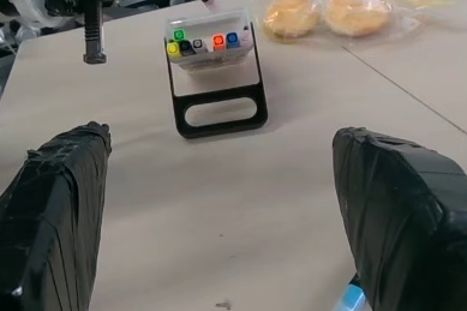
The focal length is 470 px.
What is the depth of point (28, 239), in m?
0.061
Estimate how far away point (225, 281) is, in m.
0.271
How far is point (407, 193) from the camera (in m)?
0.069
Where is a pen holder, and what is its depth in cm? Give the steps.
Position in the image: (210, 49)
Opposite edges: (206, 16), (224, 134)
Span in the image = sqrt((224 - 206)^2 + (134 - 16)^2) = 119 px
Real span ≈ 9.9 cm
Distance = focal length * real span / span in the image = 470 * 9.9 / 119 = 39.1 cm
